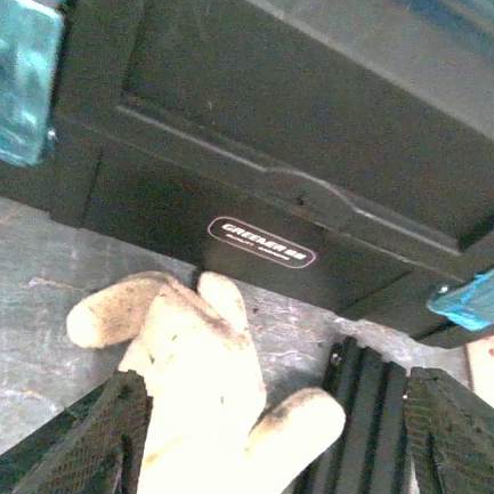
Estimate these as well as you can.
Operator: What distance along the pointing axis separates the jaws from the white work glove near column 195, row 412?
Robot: 7.5 cm
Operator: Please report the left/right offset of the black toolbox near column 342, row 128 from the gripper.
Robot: right 2.4 cm
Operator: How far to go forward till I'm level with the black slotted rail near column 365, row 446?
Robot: 10.6 cm
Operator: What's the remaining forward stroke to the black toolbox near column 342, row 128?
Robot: 11.9 cm
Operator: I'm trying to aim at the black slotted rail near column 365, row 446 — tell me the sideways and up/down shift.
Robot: right 4.5 cm, down 13.0 cm
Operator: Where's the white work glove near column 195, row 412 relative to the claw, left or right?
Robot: left
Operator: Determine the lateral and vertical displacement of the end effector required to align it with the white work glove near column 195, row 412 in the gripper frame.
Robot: left 3.9 cm, down 7.5 cm
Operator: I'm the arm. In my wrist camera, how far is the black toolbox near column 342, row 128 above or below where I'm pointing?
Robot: up 4.0 cm
